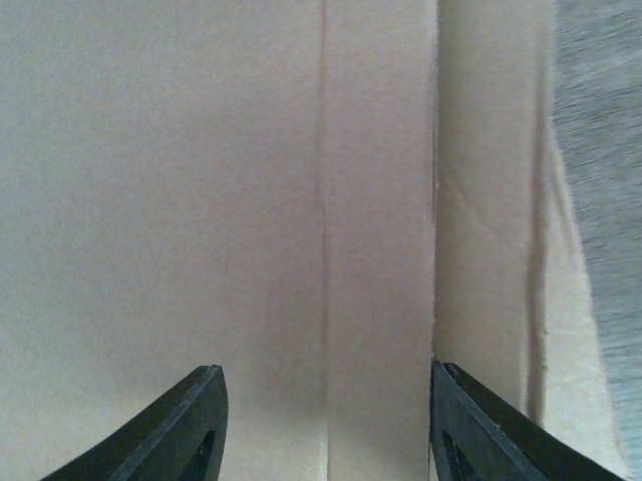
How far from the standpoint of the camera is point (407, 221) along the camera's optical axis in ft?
0.365

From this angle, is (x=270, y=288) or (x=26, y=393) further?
(x=26, y=393)

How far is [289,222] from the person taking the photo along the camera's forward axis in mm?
129

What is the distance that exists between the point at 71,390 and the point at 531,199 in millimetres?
175

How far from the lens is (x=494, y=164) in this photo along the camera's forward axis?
11.4cm

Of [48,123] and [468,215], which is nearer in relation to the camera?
[468,215]

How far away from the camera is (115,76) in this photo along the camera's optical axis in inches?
5.51

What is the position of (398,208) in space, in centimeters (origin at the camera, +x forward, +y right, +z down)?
(11.2, 2.1, -1.0)

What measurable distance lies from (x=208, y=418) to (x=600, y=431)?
107 mm

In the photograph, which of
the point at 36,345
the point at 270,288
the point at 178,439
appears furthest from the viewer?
the point at 36,345

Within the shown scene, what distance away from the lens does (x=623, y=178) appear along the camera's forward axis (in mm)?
113

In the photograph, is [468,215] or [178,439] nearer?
[178,439]

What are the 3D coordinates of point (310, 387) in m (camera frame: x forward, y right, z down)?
(0.126, -0.005, 0.046)

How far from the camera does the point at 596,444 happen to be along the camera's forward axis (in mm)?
110

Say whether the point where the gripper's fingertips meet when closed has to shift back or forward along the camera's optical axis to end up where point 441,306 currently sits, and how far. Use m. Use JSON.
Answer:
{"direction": "forward", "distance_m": 0.020}

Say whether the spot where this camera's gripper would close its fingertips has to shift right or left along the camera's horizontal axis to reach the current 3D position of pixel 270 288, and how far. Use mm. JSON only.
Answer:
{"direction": "left", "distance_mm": 19}

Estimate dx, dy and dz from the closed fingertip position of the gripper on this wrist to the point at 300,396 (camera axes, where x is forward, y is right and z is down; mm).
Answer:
(32, -9, 15)

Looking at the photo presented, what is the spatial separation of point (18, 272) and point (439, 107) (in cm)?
16.6

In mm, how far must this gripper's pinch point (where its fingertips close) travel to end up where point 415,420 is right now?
29

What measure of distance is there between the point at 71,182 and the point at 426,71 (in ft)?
0.431

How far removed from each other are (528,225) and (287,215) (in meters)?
0.073

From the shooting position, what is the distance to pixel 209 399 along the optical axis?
0.086m

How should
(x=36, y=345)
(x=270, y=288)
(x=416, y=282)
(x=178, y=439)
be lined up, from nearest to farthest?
(x=178, y=439) < (x=416, y=282) < (x=270, y=288) < (x=36, y=345)

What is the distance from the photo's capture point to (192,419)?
76 mm

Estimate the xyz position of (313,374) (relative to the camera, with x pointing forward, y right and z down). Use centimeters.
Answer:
(12.6, -0.4, 4.2)

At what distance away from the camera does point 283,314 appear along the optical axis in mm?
130

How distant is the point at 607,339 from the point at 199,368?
0.114m
